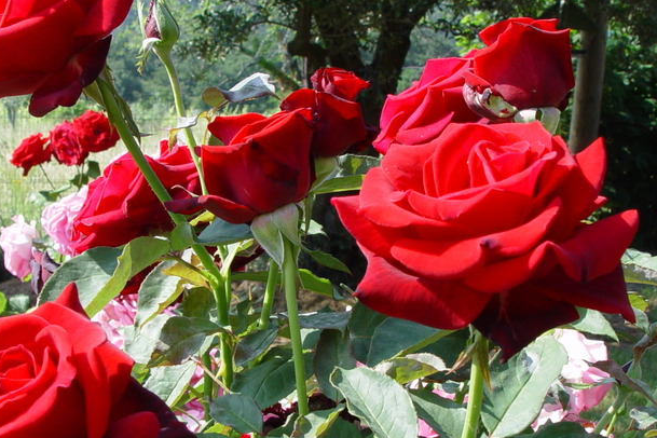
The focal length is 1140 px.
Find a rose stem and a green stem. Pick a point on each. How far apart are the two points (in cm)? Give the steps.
Rose stem: pixel (177, 219), depth ≈ 53.1 cm
Green stem: pixel (293, 324), depth ≈ 51.4 cm
Offset in the image plane ≈ 7.2 cm
Depth offset = 53.1 − 51.4 = 1.7 cm
Straight-line distance = √(offset in the image plane² + depth offset²) = √(7.2² + 1.7²) = 7.4 cm
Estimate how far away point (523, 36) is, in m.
0.510
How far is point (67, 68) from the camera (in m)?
0.494
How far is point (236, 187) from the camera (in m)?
0.502
